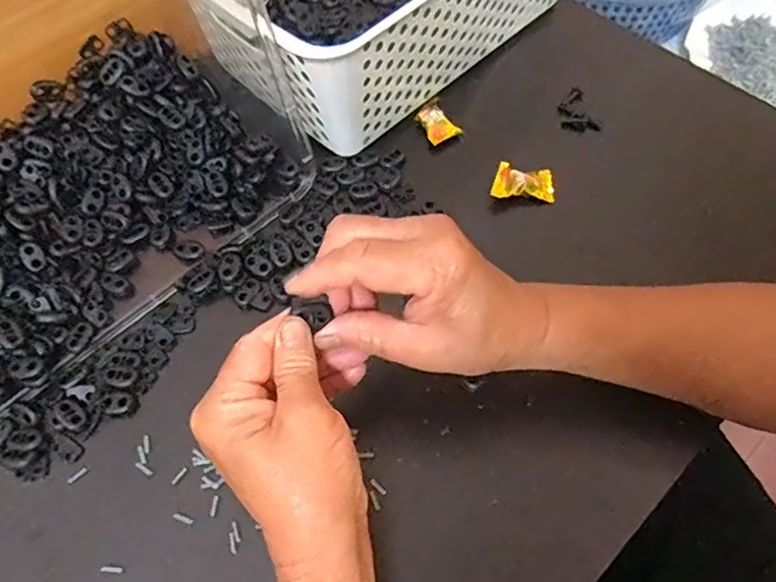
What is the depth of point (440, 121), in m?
0.46
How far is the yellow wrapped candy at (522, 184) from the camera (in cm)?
42.4
